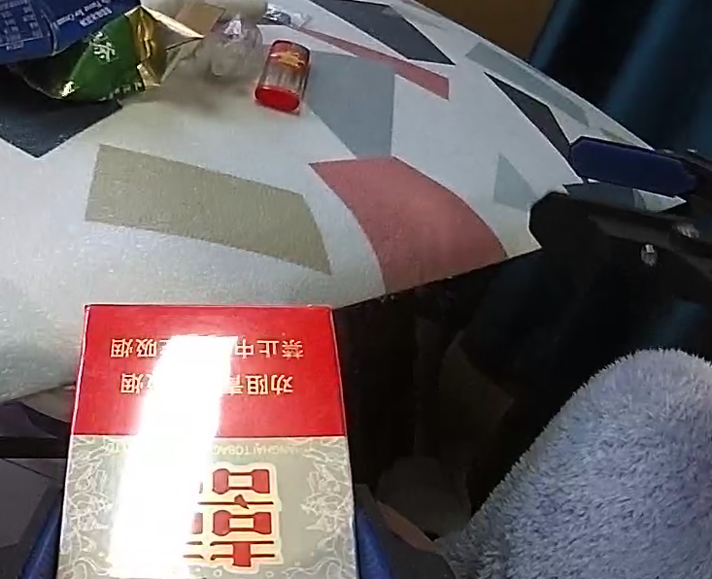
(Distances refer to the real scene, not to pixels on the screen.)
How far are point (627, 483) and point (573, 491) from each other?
3.5 cm

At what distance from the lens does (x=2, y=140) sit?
0.20 m

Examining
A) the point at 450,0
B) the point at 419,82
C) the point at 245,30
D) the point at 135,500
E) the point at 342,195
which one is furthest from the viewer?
the point at 450,0

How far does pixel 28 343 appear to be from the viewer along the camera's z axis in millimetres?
143

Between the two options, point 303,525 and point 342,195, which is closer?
point 303,525

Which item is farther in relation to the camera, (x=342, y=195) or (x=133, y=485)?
(x=342, y=195)

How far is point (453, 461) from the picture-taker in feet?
2.69

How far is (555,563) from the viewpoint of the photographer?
0.930ft

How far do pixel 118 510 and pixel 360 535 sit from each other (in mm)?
44

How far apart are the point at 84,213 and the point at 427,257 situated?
138 millimetres

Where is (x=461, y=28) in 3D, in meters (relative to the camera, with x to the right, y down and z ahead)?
(0.130, -0.285, 0.614)

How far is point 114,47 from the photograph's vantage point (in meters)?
0.23

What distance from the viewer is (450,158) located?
31.8 cm

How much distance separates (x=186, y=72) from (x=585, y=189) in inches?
10.11

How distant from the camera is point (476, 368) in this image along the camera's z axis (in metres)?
0.97

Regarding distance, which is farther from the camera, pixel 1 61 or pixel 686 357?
pixel 686 357

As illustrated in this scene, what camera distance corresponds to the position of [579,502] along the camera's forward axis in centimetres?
28.9

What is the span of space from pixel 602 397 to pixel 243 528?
274 millimetres

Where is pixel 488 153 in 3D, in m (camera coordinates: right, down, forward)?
(0.082, -0.081, 0.348)

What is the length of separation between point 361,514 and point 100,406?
0.06 metres

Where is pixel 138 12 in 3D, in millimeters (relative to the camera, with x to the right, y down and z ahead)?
(-91, -129, 239)

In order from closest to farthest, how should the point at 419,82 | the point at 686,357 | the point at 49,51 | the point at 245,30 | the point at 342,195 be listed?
1. the point at 49,51
2. the point at 342,195
3. the point at 245,30
4. the point at 686,357
5. the point at 419,82

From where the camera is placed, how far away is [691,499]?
240 mm
